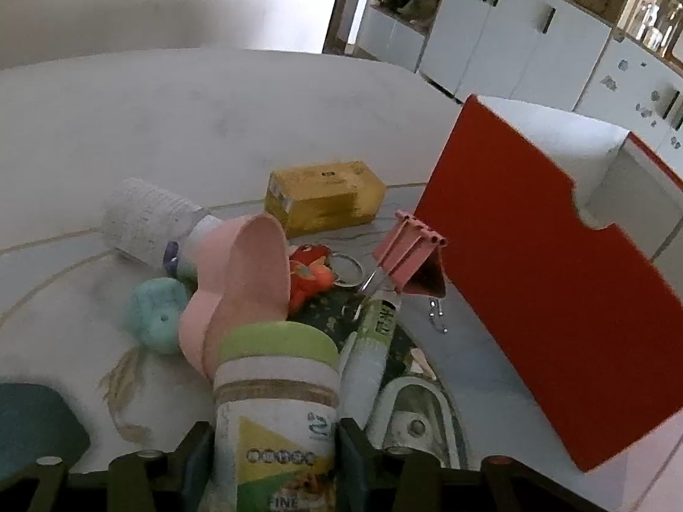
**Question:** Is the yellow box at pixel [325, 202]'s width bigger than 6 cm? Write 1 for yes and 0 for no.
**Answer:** 0

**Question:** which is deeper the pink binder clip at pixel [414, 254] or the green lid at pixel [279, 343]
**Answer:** The pink binder clip

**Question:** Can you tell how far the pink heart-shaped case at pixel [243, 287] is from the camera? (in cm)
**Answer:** 17.6 cm

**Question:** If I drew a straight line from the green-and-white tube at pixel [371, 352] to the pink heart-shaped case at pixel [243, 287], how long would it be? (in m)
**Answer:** 0.068 m

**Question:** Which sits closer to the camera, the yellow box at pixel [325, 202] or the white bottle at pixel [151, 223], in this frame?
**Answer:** The white bottle

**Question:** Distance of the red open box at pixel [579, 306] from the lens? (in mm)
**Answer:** 187 mm

